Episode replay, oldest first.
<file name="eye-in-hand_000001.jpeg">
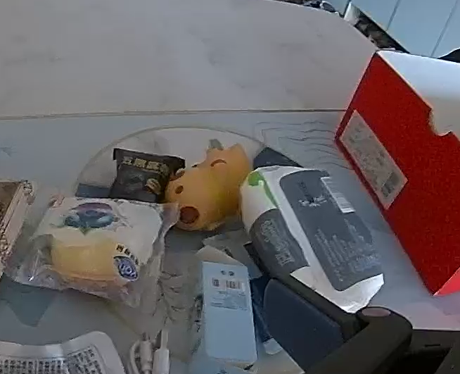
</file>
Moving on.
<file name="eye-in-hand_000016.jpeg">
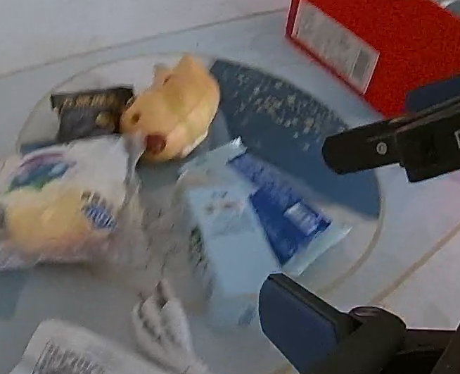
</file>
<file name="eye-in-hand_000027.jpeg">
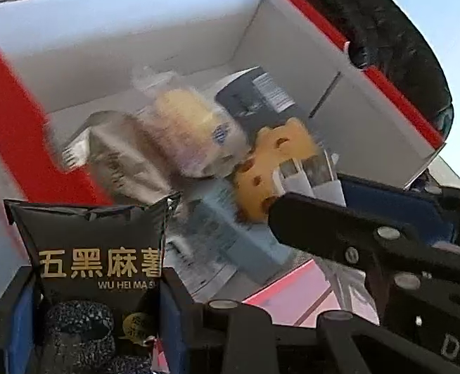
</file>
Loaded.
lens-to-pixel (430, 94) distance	68.1 centimetres
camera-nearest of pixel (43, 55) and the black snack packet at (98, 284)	The black snack packet at (98, 284)
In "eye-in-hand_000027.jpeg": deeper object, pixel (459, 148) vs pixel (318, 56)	Pixel (459, 148)
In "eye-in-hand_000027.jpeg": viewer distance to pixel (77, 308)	12.8 centimetres
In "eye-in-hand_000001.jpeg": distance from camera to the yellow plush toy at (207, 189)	37.2 centimetres
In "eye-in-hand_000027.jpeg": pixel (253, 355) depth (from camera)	8.4 centimetres
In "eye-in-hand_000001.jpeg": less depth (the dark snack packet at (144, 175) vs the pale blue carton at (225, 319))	The pale blue carton
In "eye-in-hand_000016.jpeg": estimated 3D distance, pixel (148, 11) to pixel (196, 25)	5.1 centimetres
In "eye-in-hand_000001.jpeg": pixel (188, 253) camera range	37.8 centimetres
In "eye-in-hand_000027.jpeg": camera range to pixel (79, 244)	13.6 centimetres
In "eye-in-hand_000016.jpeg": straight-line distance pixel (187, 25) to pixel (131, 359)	34.1 centimetres
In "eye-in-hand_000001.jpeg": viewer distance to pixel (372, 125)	50.1 centimetres
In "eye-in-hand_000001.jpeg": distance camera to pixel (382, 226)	47.9 centimetres
